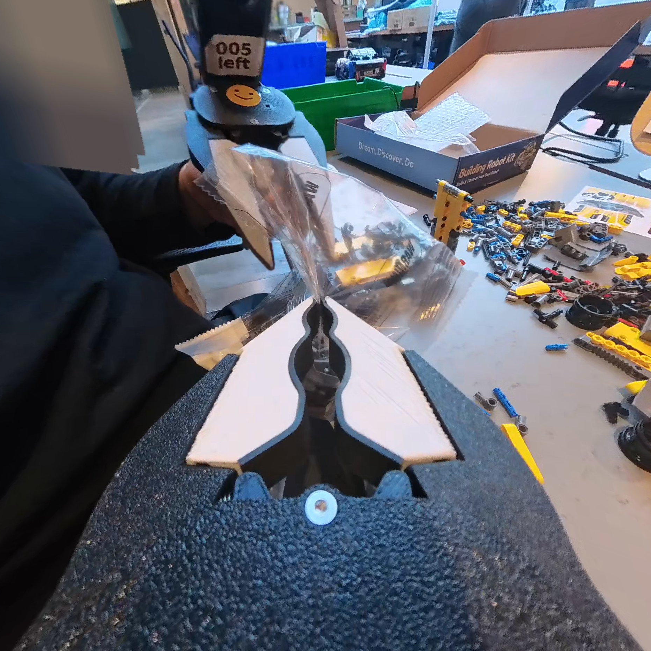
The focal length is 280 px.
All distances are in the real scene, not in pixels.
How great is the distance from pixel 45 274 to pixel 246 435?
0.717 feet

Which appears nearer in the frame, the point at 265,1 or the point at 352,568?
the point at 352,568

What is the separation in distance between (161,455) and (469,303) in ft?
1.012

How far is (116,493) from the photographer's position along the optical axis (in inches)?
2.22

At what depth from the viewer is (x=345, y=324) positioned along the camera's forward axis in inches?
4.44

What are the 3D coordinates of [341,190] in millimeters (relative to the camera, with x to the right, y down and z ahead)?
(8, -73, 154)

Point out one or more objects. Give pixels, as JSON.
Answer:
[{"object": "clear plastic bag", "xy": [315, 225]}]

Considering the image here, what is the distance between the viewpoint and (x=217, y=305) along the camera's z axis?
1.344 metres

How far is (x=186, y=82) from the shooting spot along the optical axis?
4050mm

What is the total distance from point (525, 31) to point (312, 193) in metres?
0.846

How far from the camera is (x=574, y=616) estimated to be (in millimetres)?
42

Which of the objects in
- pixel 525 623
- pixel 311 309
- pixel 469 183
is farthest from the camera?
pixel 469 183

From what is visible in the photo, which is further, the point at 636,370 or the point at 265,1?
the point at 636,370

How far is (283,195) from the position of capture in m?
0.150

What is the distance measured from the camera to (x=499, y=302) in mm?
299

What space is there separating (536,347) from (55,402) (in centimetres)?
36.4

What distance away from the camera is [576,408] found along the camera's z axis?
0.215 m

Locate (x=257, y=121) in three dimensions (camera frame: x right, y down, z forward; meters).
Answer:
(-0.050, -0.148, 0.205)
